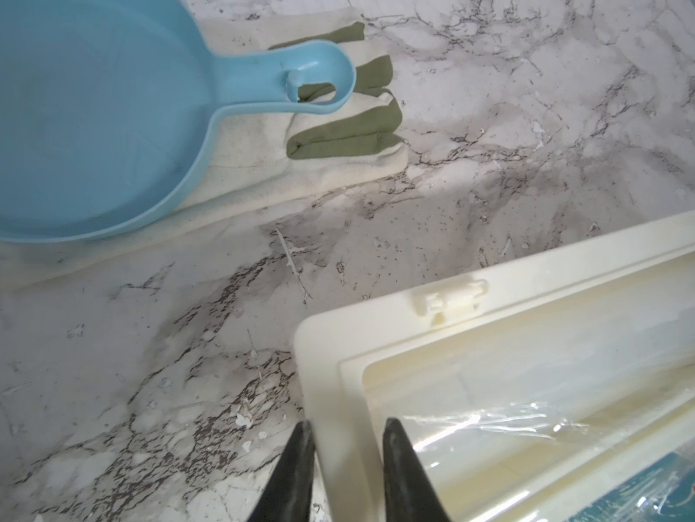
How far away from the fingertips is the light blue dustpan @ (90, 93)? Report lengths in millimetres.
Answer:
210 millimetres
